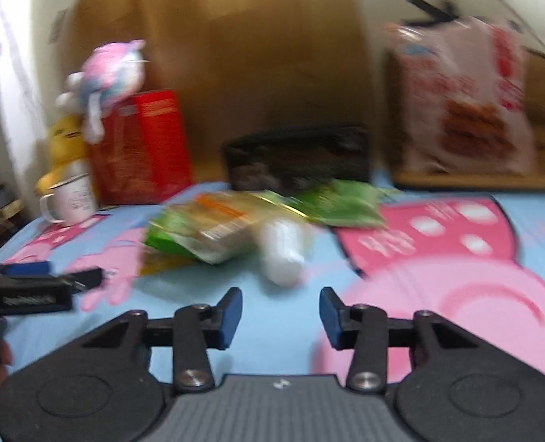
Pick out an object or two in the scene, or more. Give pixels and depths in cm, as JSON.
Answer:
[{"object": "white jelly cup", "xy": [283, 248], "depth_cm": 21.5}]

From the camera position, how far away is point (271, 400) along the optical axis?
51mm

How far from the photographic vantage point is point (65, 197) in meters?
0.451

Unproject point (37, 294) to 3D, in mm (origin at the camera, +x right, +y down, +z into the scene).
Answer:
(-147, 46, 135)

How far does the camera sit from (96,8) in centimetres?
45.3

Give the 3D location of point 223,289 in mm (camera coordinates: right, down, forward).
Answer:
(-39, 55, 230)

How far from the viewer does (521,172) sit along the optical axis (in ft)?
1.021

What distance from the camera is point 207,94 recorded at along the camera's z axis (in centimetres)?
50.2

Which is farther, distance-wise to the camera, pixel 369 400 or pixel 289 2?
pixel 289 2

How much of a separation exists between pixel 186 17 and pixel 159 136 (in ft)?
0.795

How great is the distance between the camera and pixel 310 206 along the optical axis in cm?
33.5

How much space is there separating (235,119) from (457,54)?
1.287 ft

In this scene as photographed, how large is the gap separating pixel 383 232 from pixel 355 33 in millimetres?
326

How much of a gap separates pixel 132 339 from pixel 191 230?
17.3 centimetres

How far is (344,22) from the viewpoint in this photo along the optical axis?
0.373 meters

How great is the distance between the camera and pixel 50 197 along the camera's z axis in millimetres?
446

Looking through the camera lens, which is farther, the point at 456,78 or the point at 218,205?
the point at 456,78

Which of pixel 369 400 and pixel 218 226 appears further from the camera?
pixel 218 226
